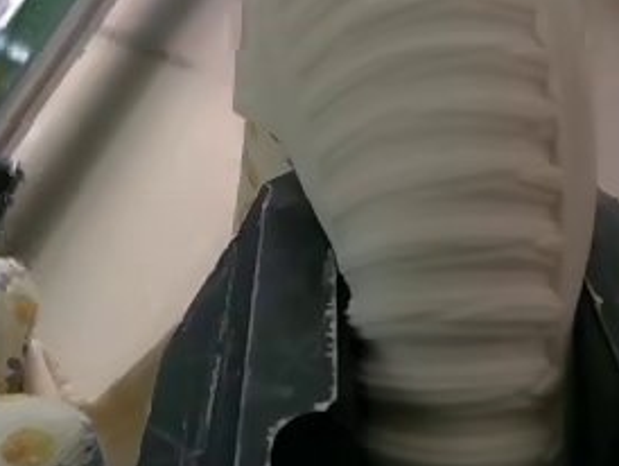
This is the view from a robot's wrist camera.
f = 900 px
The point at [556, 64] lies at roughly 0.067 m from the camera.
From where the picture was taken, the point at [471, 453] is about 0.065 m away.
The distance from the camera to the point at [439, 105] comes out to 0.066 m.
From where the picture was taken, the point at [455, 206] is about 0.065 m away.
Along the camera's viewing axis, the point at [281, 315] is 0.065 m out.
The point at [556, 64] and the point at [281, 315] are 0.028 m apart.
